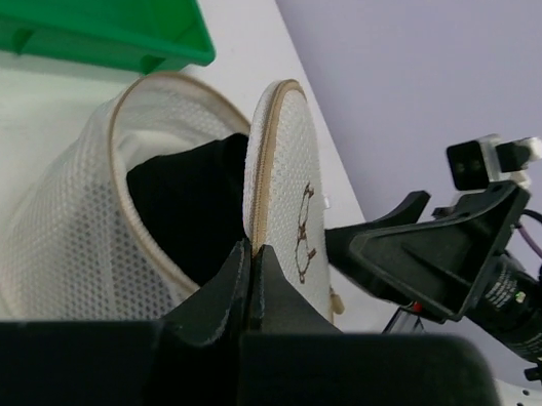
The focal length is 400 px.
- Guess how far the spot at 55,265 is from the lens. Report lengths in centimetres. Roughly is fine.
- 23 centimetres
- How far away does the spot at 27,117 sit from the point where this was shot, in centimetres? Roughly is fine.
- 31 centimetres
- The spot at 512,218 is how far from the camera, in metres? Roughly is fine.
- 0.26 metres
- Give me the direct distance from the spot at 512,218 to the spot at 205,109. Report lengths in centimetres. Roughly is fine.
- 21 centimetres
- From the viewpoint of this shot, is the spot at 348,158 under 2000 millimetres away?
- yes
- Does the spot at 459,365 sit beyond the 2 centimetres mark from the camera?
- yes
